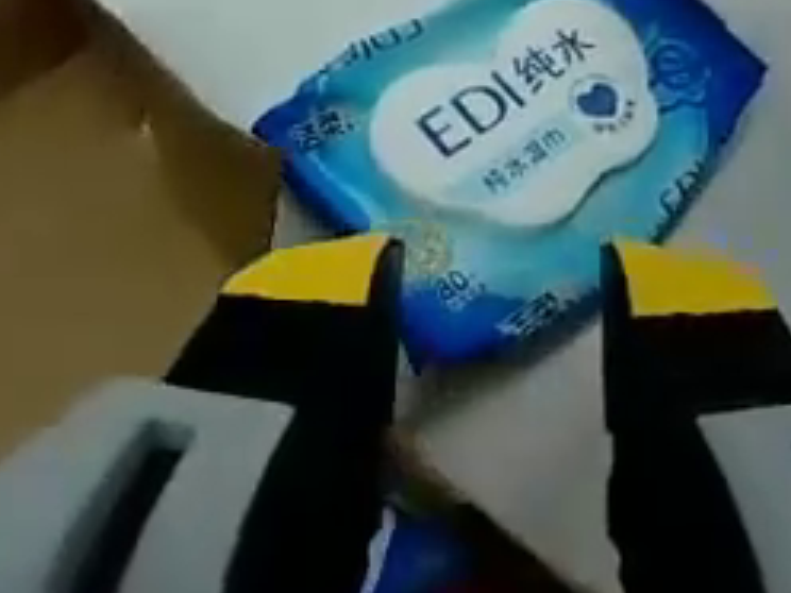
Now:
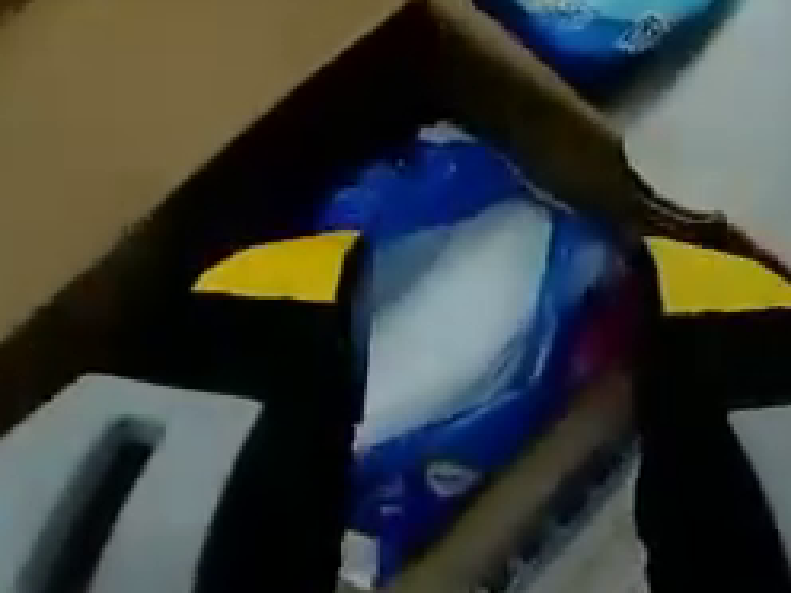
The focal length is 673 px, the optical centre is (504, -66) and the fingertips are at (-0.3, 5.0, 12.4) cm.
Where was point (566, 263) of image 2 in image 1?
[404, 565]
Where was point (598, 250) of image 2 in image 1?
[442, 557]
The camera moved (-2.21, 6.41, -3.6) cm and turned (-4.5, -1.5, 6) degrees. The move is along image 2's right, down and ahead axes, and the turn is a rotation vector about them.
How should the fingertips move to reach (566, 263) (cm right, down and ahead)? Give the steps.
Same point in image 1: (404, 565)
Lens distortion: too large to triangulate
Estimated depth: about 16.2 cm
Right of the camera: about 1.6 cm
Down from the camera: about 8.7 cm
From the fingertips = (right, down, depth) - fingertips = (1.6, 8.7, 16.2) - (-0.3, 5.0, 12.4) = (1.9, 3.7, 3.8) cm
Is that point where the fingertips would close? no
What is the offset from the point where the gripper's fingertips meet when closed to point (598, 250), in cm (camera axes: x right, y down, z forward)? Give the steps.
Same point in image 1: (442, 557)
Lens distortion: too large to triangulate
Estimated depth: about 16.6 cm
Right of the camera: about 2.5 cm
Down from the camera: about 8.5 cm
From the fingertips = (right, down, depth) - fingertips = (2.5, 8.5, 16.6) - (-0.3, 5.0, 12.4) = (2.8, 3.5, 4.2) cm
Is that point where the fingertips would close? no
